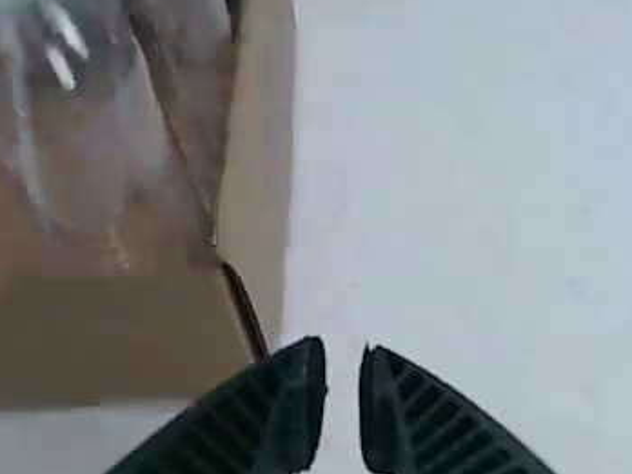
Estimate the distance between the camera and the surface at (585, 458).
0.206 meters
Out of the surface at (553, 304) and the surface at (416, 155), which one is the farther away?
the surface at (416, 155)
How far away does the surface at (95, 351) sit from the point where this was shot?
0.225 meters
